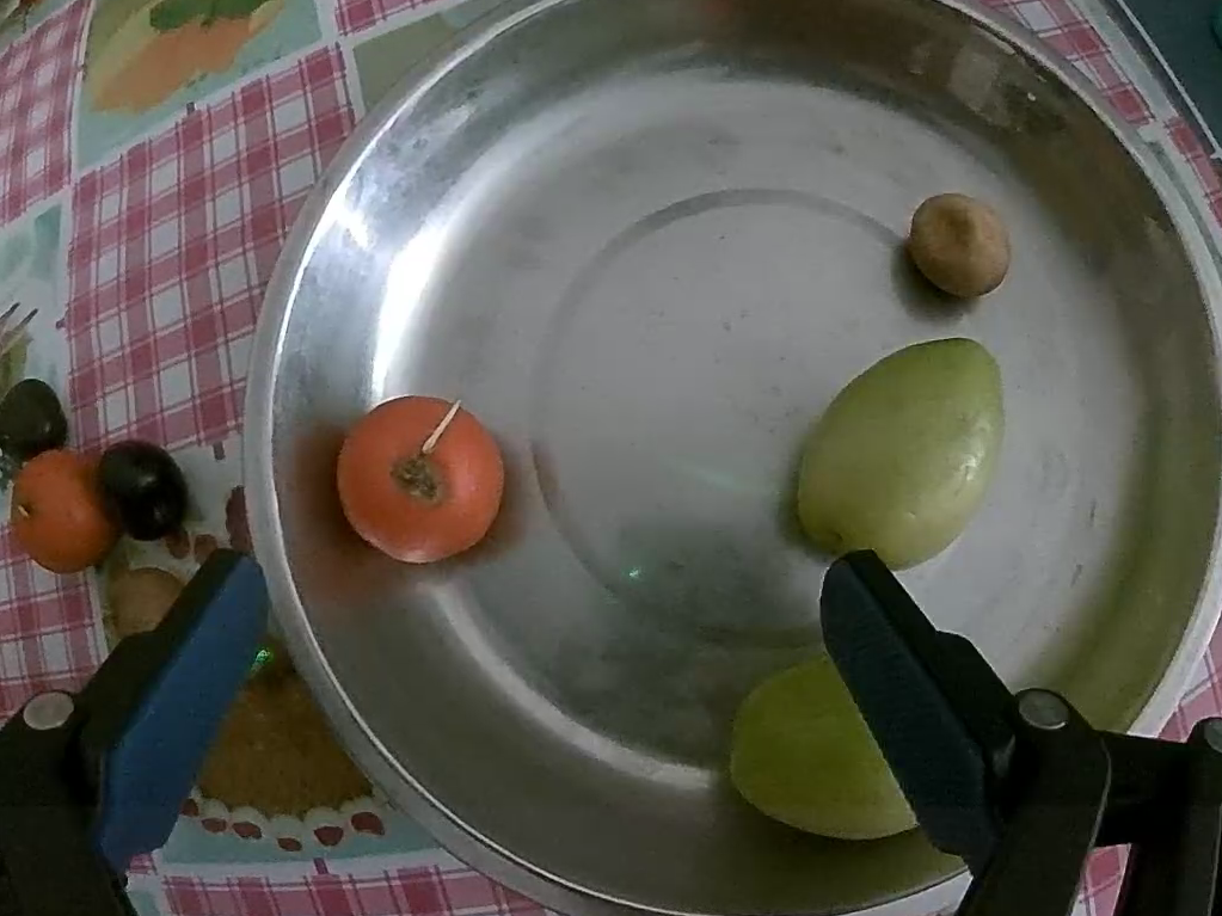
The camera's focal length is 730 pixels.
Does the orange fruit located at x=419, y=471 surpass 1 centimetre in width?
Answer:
Yep
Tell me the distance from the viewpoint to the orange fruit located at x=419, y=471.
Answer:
14.4 centimetres
